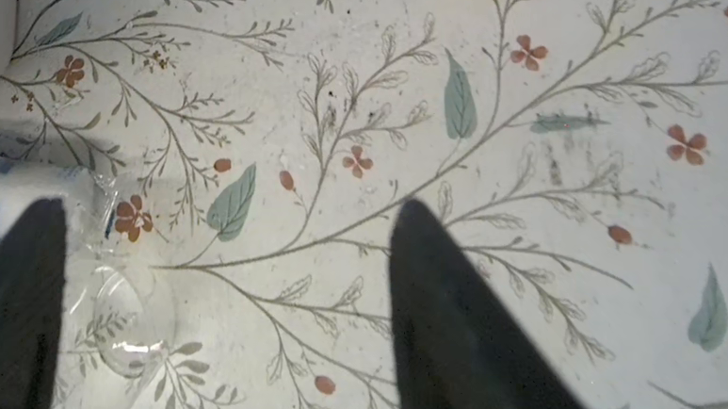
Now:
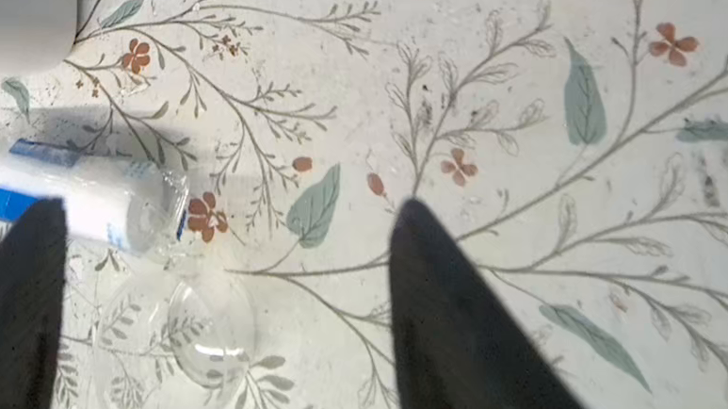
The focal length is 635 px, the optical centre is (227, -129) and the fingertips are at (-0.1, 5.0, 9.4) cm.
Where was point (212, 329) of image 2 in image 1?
[135, 322]
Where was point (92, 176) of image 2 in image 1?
[27, 181]
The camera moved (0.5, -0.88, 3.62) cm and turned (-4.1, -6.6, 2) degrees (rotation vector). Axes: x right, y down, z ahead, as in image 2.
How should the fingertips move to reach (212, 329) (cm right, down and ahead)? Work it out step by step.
In image 1: (135, 322)
Lens distortion: small
Without the rotation = (135, 322) rotated by (4.1, 6.6, -2) degrees = (225, 255)
Disparity in y = 255 − 329 = -74 px
Pixels from centre = 255 − (-129) = 384 px
Depth = (focal length × move down − pixels from centre × move ahead) ÷ disparity = (635 × (-0.88) − 384 × 3.62) ÷ (-74) = (-558.8 − 1390.08) ÷ (-74) = -1948.88 ÷ (-74) = 26.3 cm
Right of the camera ≈ -0.6 cm
Down from the camera ≈ 17.8 cm
From the fingertips = (right, down, depth) − fingertips = (-0.6, 17.8, 26.3) − (-0.1, 5.0, 9.4) = (-0.5, 12.8, 16.9) cm
Between the fingers? no
